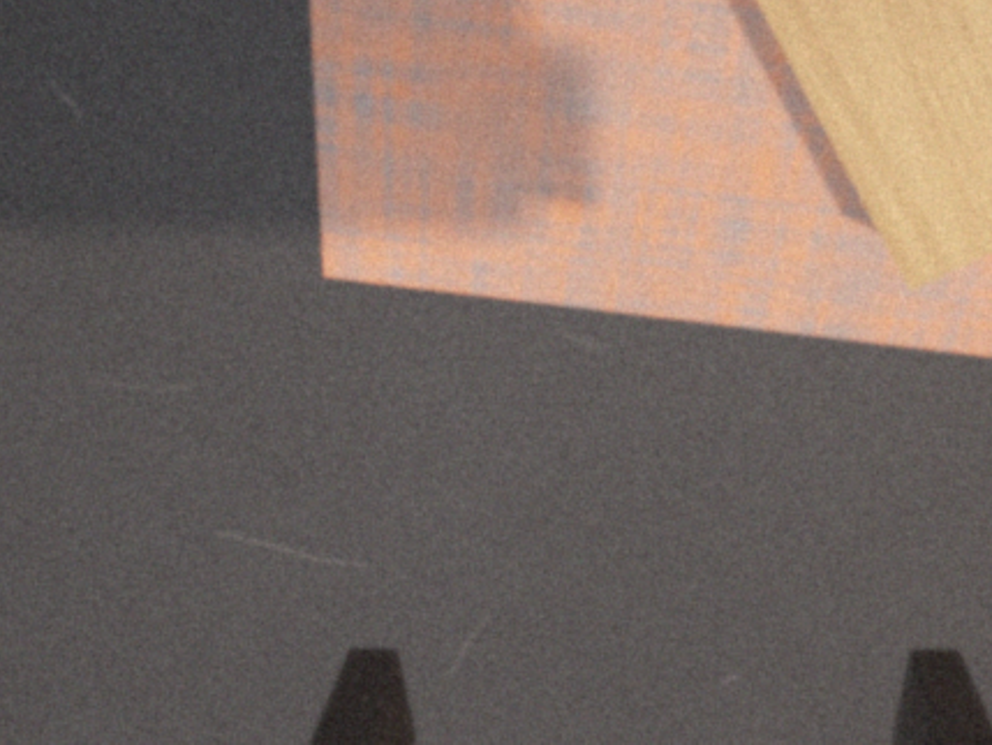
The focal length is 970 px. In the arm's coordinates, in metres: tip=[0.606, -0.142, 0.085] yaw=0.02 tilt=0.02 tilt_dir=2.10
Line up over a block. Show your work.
Block: at (921, 75)
Where the gripper would land: (657, 281)
Offset right in the image ≈ 0.046 m
Offset up in the image ≈ 0.054 m
Image right, in the arm's axes = (cos(yaw), sin(yaw)) = (cos(0.02), sin(0.02)) = (1.000, 0.020)
Image up, in the arm's axes = (-sin(yaw), cos(yaw)) = (-0.020, 1.000)
Move = offset right × image right + offset up × image up = 0.046 × (1.000, 0.020) + 0.054 × (-0.020, 1.000) = (0.045, 0.055) m
Target = tip + move = (0.606, -0.142) + (0.045, 0.055) = (0.651, -0.087) m
Distance to move = √(0.045² + 0.055²) = 0.071 m
Lined up already (within 0.02 m)? 0.071 ≥ 0.02, so no
